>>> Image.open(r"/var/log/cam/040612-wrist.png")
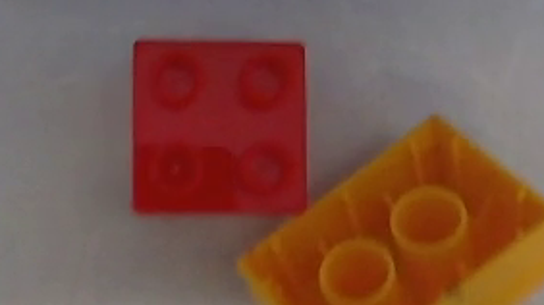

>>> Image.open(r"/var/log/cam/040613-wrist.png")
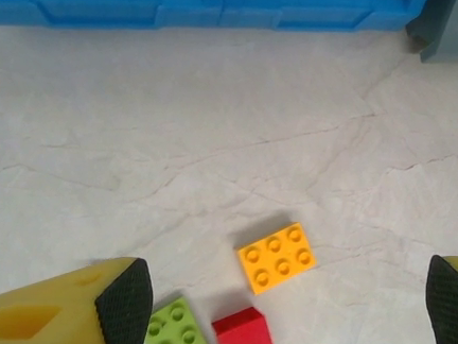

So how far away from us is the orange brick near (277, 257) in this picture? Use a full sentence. The orange brick near (277, 257) is at a depth of 282 millimetres.
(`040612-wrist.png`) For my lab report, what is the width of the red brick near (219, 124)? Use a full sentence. The real-world width of the red brick near (219, 124) is close to 32 millimetres.
